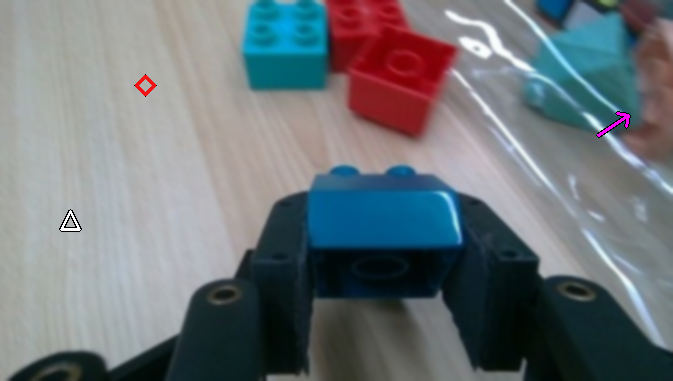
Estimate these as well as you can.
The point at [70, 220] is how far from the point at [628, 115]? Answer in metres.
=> 0.199 m
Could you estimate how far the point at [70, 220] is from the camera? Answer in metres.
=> 0.134 m
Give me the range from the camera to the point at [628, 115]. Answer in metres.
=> 0.147 m
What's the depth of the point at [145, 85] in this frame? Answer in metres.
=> 0.169 m
